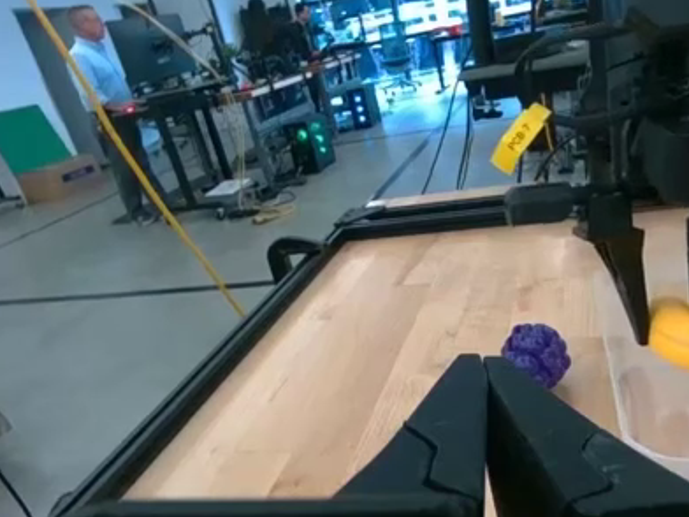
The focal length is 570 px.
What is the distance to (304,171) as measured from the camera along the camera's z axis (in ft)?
15.563

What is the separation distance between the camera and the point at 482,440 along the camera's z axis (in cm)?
7.1

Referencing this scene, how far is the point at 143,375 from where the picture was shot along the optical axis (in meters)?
2.330

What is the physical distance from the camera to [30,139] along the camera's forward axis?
5.568 meters

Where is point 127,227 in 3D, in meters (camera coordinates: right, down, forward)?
(-1.603, -0.222, 4.593)

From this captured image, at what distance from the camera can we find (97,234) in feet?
14.978

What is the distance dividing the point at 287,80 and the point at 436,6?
4.502 feet

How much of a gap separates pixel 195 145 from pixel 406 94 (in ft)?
6.138

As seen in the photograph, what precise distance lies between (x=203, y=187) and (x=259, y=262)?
150.2cm

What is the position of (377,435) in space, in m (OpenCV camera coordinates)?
(0.023, 0.124, 0.395)

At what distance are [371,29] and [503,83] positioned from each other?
13.301 ft

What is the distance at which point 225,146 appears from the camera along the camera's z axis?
4394 mm

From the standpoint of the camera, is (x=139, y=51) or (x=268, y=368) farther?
(x=139, y=51)

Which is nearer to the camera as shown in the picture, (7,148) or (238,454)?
(238,454)

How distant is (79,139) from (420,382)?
6131 millimetres

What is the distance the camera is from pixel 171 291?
3.100 m

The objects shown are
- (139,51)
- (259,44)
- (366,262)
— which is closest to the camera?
(366,262)

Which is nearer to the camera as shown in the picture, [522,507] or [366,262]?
[522,507]

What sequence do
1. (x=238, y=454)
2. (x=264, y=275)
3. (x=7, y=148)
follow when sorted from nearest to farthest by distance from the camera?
(x=238, y=454)
(x=264, y=275)
(x=7, y=148)

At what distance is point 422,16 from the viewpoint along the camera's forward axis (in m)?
4.711

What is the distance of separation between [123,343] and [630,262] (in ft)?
8.602

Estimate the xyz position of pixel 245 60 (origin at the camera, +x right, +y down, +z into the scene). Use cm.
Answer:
(-69.1, -141.5, 431.9)

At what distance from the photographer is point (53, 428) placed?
2.132 m
